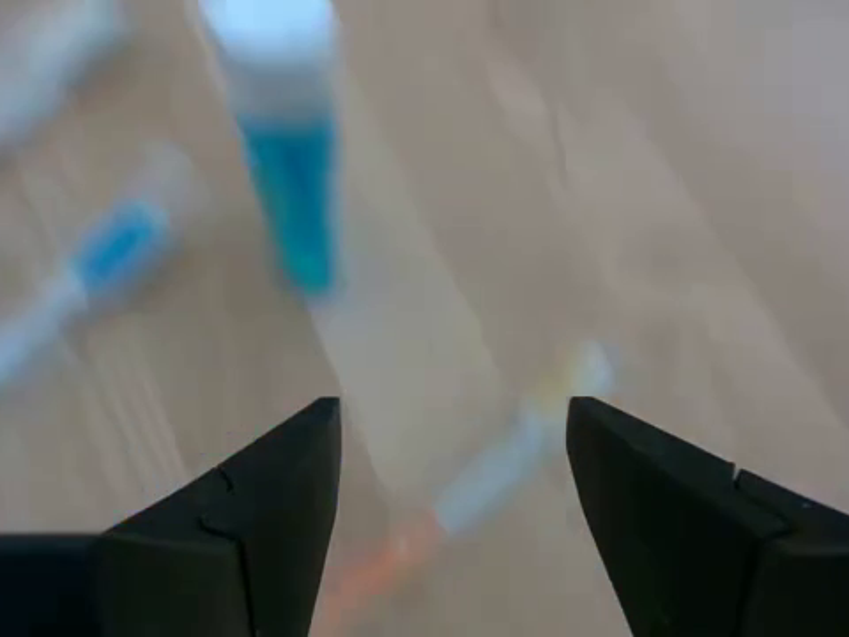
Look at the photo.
Q1. What left-right and up-down translation of the end effector aligns it with the small blue bottle at (280, 160), leaving depth alone?
A1. Left 36 millimetres, up 45 millimetres.

Q2. What is the depth gap between the gripper fingertips and the small blue bottle at (280, 160), along the approach direction only?
A2. 31 millimetres.

